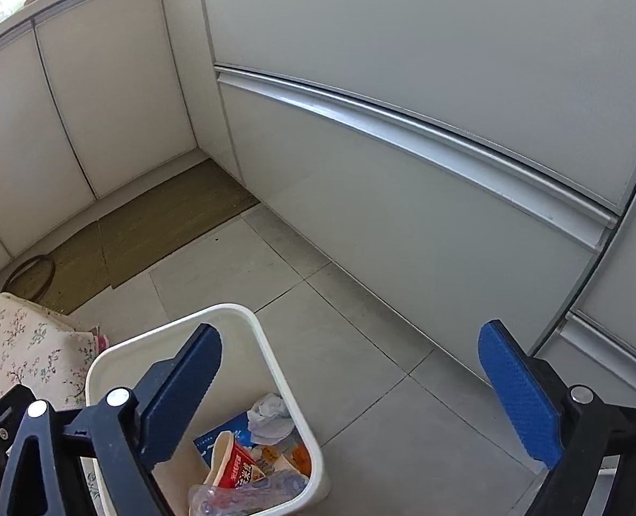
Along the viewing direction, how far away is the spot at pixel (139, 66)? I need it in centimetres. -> 77.6 cm
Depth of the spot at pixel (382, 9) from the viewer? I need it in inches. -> 9.3 in
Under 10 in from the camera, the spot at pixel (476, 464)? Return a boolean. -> False
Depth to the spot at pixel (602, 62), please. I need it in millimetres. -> 119 mm
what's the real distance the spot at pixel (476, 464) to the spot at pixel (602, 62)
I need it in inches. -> 21.1 in
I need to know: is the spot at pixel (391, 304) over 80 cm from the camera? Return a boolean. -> False
